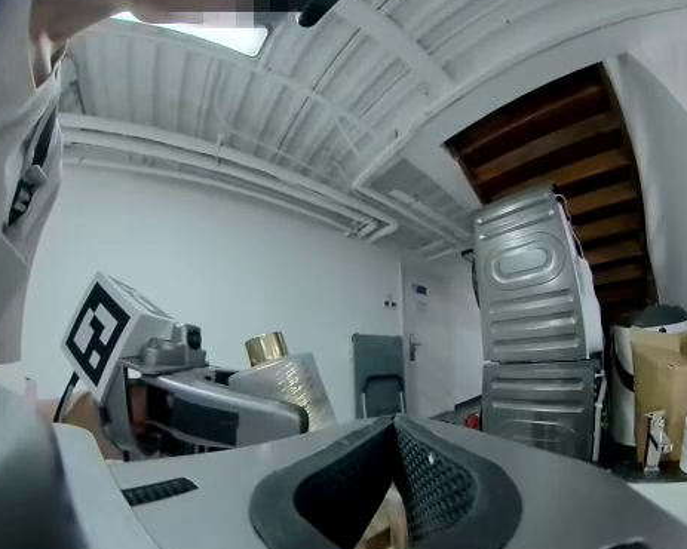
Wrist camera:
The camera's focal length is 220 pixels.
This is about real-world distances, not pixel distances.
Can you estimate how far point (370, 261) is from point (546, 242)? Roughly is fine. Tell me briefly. About 193 centimetres, straight-line.
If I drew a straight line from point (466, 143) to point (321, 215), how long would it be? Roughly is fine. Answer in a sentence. That's roughly 146 centimetres.
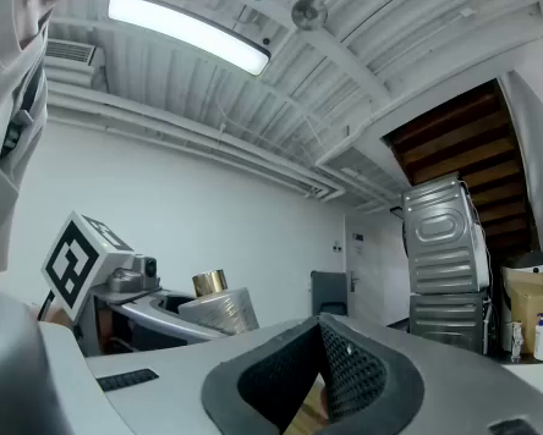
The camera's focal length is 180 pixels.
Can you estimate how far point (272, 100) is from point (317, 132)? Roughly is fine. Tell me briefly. About 63 centimetres, straight-line.
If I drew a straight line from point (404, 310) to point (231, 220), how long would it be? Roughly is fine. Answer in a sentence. That's roughly 389 centimetres.
